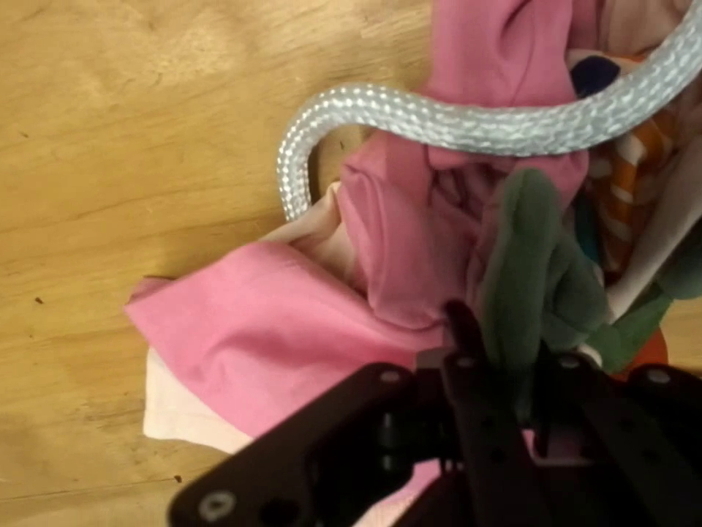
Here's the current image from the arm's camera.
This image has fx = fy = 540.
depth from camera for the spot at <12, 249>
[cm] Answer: 30.4 centimetres
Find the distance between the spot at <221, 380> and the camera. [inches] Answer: 9.7 inches
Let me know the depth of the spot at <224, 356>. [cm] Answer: 23.9 centimetres
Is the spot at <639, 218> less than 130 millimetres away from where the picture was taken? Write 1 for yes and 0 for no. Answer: 0
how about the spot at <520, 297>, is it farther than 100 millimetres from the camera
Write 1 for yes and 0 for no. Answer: 1
